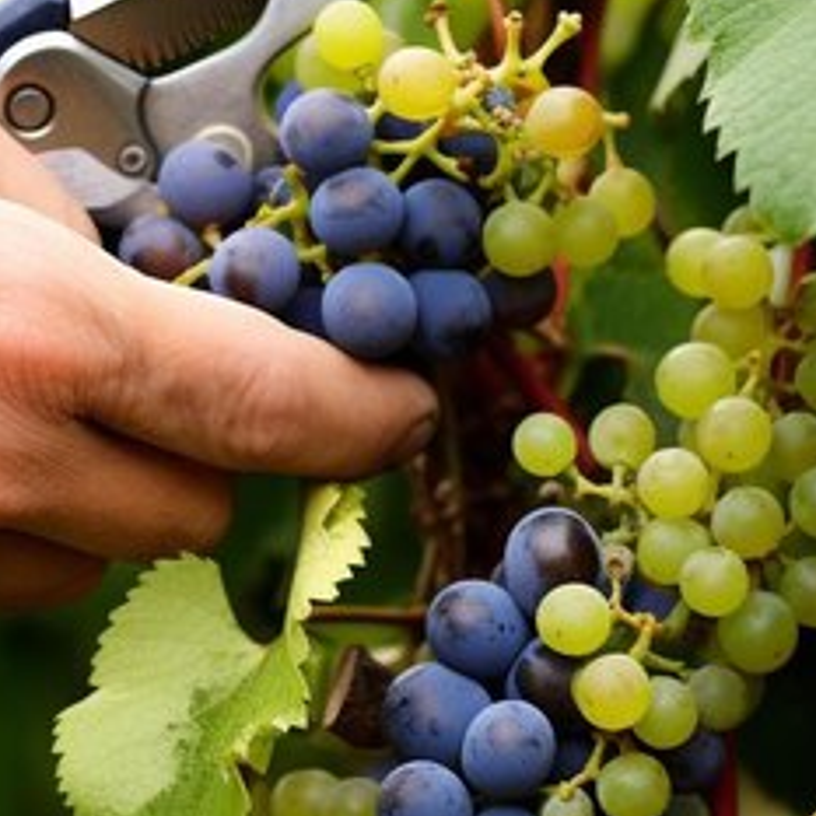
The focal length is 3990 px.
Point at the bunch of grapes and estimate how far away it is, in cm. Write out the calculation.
Pixel: (400, 190)
Endpoints: (120, 239), (632, 169)
Span in the image = √((632 - 120)² + (239 - 169)²) = 517 px
True span ≈ 9.6 cm
Distance from the camera = focal length · true span / span in the image = 3990 · 9.6 / 517 = 74.1 cm
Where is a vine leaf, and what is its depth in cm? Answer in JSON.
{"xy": [190, 744], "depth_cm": 73.7}
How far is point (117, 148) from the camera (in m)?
0.780
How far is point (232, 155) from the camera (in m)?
0.768
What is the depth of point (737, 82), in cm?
70.2
